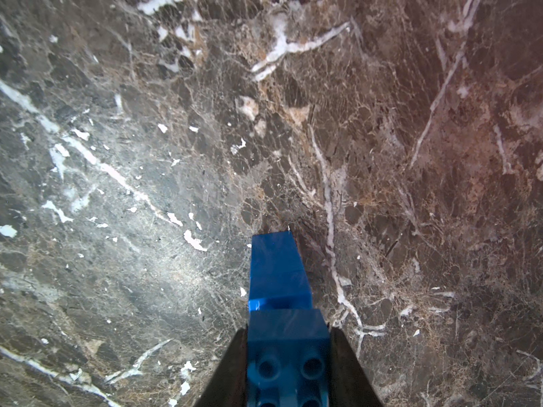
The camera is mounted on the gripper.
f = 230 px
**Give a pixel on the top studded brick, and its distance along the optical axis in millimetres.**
(287, 352), 83 mm

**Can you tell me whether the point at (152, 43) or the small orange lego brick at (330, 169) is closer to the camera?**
I can't find the small orange lego brick in this picture.

